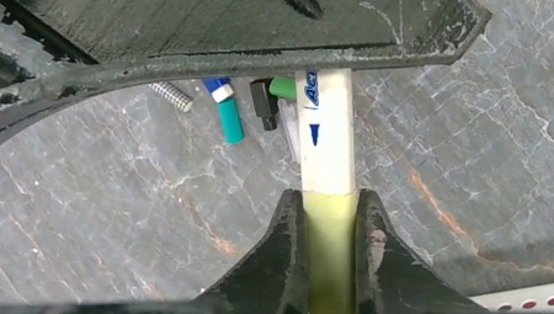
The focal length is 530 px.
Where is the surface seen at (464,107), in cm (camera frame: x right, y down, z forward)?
(11.0, -2.9, 30.0)

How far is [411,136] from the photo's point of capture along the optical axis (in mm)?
322

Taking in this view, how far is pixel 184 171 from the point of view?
416mm

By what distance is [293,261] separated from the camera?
0.316 feet

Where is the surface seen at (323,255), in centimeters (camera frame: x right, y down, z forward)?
(0.9, 1.8, 9.8)

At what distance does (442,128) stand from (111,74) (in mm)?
253

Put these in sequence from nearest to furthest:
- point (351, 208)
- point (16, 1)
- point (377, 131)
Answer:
point (16, 1) < point (351, 208) < point (377, 131)

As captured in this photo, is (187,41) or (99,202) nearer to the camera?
(187,41)

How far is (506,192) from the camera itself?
30.8cm

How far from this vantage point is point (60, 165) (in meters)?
0.474

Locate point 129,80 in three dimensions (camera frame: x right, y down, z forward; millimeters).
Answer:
(-25, -13, 94)

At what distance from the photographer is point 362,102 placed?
328 mm

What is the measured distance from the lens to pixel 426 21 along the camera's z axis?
4.21 inches

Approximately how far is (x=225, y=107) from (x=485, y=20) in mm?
267

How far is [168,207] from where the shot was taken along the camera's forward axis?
0.438 metres

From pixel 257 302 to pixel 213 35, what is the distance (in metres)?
0.051

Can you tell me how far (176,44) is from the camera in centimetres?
10.1

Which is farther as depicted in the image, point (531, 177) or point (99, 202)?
point (99, 202)

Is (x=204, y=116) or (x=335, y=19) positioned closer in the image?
(x=335, y=19)

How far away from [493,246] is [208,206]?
210mm

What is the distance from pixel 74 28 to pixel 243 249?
13.33 inches

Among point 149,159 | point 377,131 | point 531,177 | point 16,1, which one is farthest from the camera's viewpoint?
point 149,159

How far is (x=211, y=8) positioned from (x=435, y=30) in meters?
0.046
